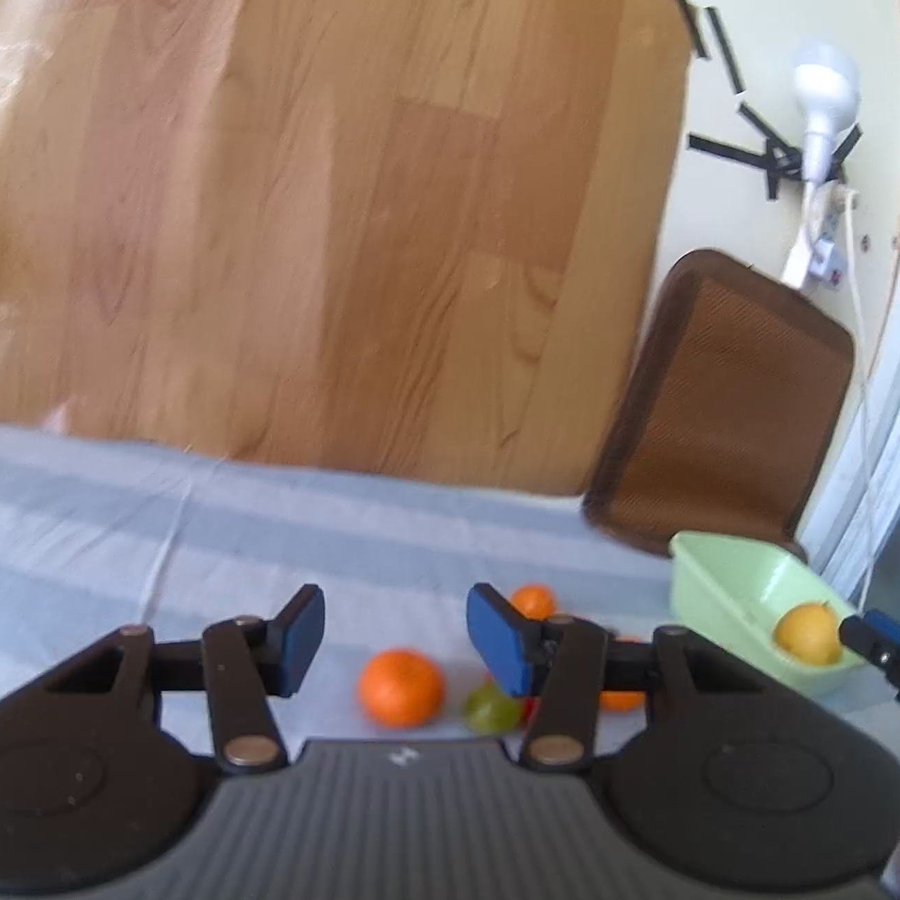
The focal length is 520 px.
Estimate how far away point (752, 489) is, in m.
0.538
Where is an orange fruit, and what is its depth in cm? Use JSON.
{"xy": [399, 689], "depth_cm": 20.9}
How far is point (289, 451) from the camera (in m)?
0.463
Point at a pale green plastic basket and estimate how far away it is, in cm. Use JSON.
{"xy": [765, 582], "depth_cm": 38.8}
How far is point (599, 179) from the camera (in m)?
0.382
